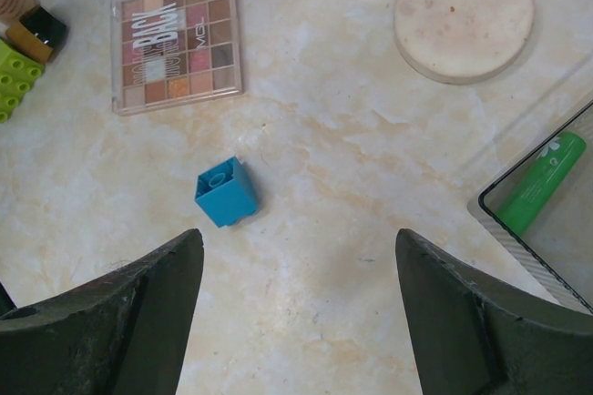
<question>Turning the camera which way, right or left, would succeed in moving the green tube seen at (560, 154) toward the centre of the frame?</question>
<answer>right</answer>
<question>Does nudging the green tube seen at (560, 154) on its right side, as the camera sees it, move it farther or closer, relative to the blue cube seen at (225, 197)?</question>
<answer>closer</answer>
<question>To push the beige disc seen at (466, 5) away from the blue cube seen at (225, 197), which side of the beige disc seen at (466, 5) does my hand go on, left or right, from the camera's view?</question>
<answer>left</answer>
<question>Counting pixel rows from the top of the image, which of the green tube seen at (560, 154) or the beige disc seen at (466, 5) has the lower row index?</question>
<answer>the beige disc</answer>
